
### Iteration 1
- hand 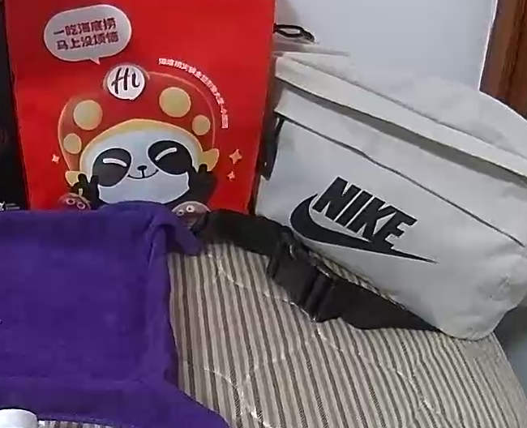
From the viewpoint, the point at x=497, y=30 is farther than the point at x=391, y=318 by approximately 117 millimeters.
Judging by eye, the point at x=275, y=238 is 487 millimeters from the camera.
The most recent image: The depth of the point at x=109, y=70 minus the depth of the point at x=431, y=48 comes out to -142 millimeters.
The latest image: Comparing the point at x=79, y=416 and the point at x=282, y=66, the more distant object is the point at x=282, y=66.

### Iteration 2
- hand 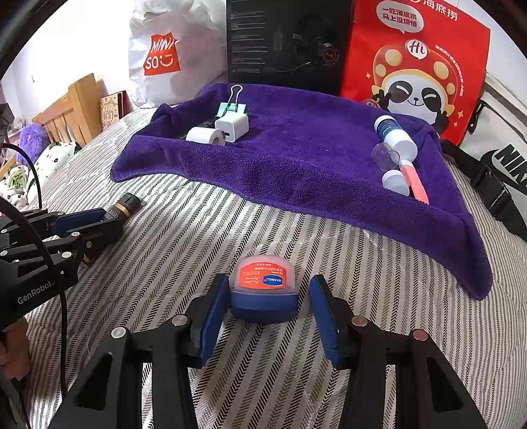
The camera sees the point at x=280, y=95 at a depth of 290 millimeters.
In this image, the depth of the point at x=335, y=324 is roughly 73 millimeters.
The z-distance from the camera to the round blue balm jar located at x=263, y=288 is 102 millimeters.
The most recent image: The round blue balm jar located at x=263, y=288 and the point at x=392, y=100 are 325 millimeters apart.
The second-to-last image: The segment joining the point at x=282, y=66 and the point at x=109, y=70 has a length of 154 millimeters.
